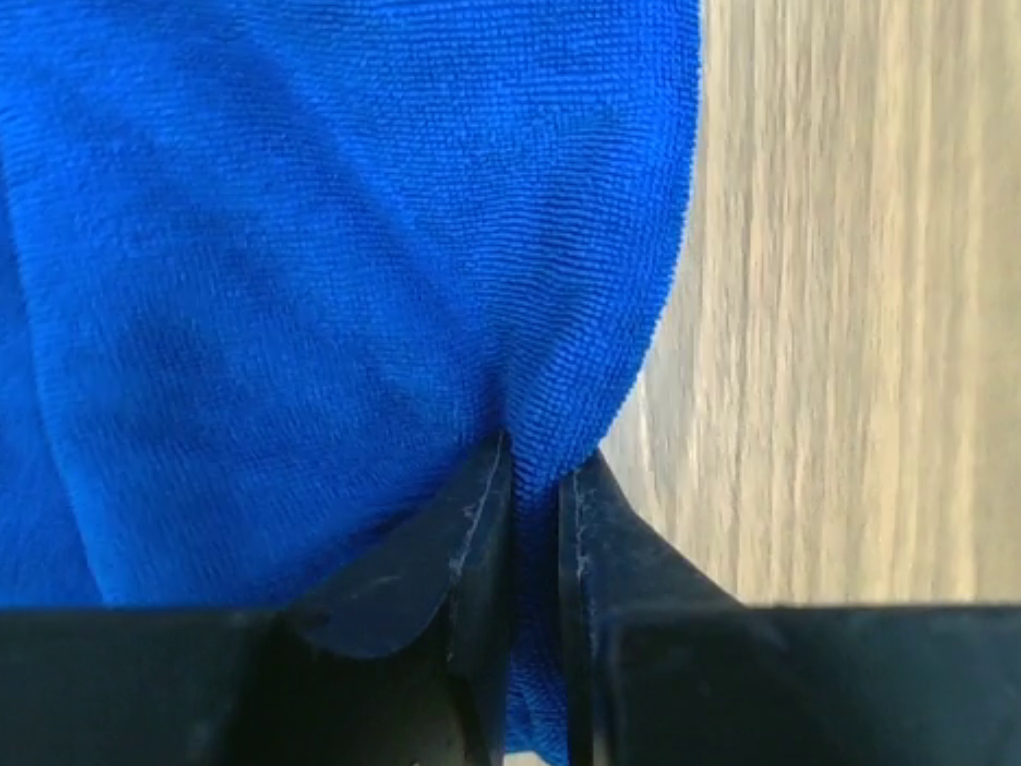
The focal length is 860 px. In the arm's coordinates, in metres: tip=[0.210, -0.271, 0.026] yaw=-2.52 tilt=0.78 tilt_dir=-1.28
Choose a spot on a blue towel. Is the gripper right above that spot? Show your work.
Blue towel: pixel (284, 136)
Spot straight below the gripper: (520, 436)
Gap right in the image: about -0.040 m
Gap up in the image: about 0.054 m
Image right, in the arm's axes = (cos(yaw), sin(yaw)) = (cos(-2.52), sin(-2.52)) = (-0.813, -0.582)
Image up, in the arm's axes = (-sin(yaw), cos(yaw)) = (0.582, -0.813)
Move = gap right * image right + gap up * image up = -0.040 * (-0.813, -0.582) + 0.054 * (0.582, -0.813) = (0.064, -0.021) m
Target = tip + move = (0.210, -0.271) + (0.064, -0.021) = (0.274, -0.292) m
Distance to move = sqrt(0.064^2 + (-0.021)^2) = 0.067 m
Lined up (within 0.02 m)? 0.067 >= 0.02, so no
